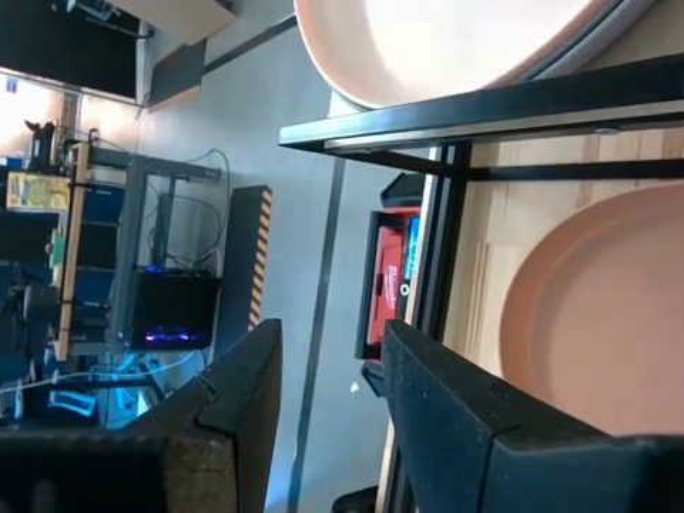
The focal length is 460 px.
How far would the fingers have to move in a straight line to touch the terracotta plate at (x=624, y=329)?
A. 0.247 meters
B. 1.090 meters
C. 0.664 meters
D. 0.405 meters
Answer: A. 0.247 meters
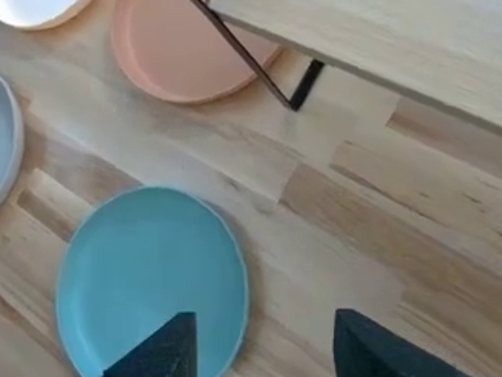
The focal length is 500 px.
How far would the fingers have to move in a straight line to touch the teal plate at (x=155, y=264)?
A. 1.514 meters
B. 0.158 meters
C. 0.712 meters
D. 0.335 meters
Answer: D. 0.335 meters
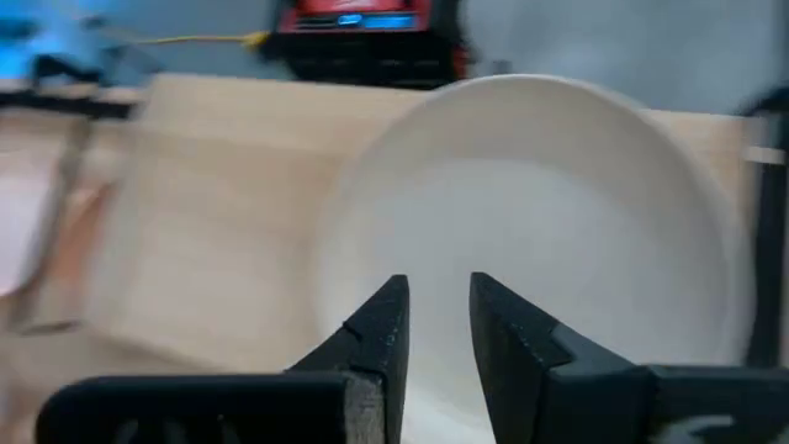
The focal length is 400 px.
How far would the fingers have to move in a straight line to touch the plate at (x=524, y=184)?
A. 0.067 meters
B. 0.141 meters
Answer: B. 0.141 meters
